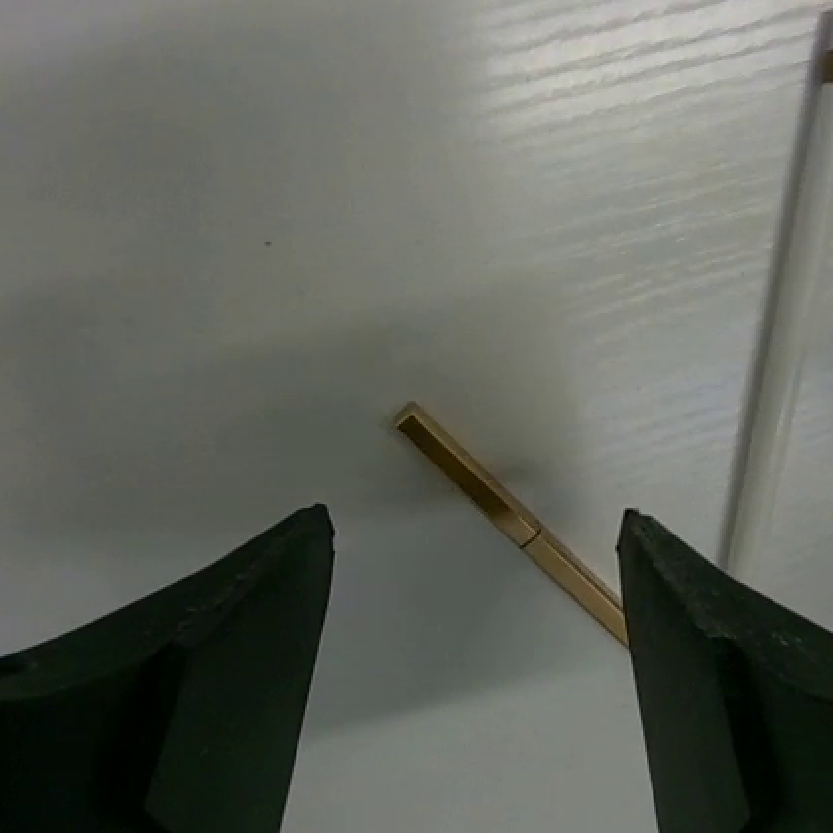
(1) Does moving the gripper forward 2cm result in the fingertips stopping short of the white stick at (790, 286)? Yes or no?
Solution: Yes
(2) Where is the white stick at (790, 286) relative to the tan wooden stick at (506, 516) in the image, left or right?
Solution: right
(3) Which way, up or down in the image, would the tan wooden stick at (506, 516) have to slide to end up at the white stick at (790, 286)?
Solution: up
